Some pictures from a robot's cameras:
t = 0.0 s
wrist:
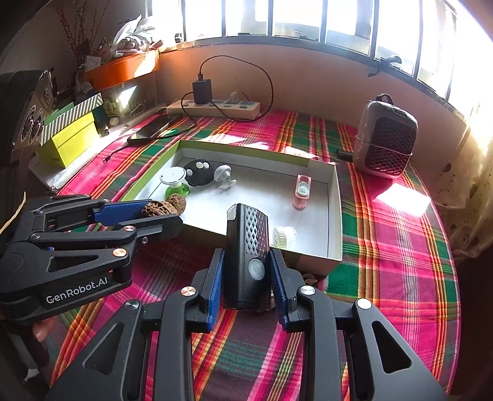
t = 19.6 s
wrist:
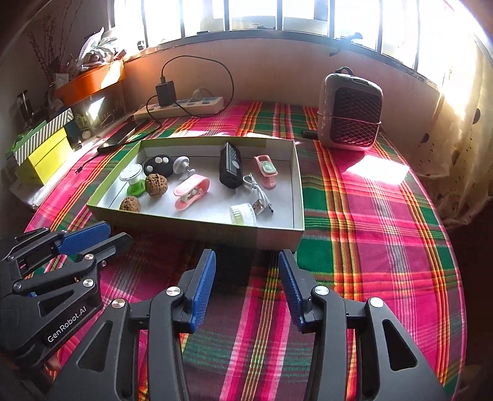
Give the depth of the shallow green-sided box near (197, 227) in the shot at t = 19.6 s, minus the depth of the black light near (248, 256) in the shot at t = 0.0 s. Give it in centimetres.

5.3

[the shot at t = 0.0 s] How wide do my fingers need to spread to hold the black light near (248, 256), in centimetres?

2.6

